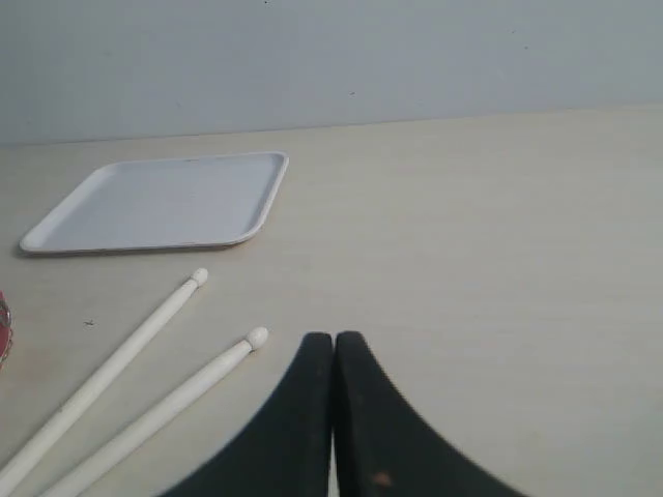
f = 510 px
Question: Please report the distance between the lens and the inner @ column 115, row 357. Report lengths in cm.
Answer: Roughly 38.9 centimetres from the viewpoint.

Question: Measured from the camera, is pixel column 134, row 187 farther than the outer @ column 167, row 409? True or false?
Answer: true

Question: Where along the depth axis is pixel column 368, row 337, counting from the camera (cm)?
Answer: Depth: 37.2 centimetres.

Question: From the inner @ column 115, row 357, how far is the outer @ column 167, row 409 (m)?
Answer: Roughly 0.075 metres.

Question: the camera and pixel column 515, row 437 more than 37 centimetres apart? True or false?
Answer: false

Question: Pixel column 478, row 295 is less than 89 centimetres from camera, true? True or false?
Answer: true

